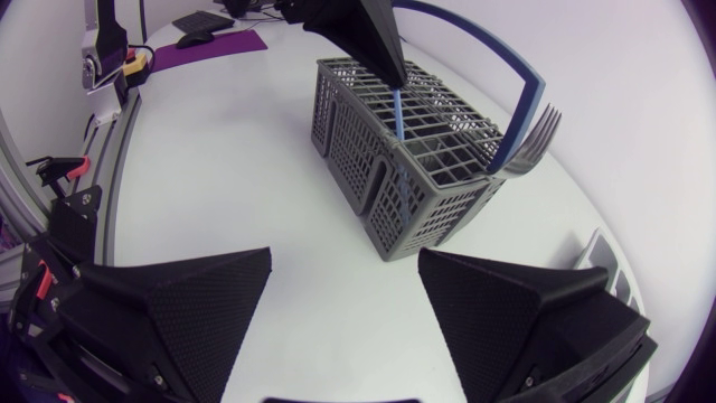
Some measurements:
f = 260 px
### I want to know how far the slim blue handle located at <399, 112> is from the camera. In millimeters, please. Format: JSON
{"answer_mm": 189}

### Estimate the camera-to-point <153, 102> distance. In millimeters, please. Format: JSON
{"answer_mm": 371}

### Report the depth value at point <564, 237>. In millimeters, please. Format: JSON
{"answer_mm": 323}

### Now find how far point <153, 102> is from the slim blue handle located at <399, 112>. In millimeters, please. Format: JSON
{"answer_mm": 472}

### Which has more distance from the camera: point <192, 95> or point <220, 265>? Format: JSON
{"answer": "point <192, 95>"}

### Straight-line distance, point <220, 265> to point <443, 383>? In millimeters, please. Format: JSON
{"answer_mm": 228}

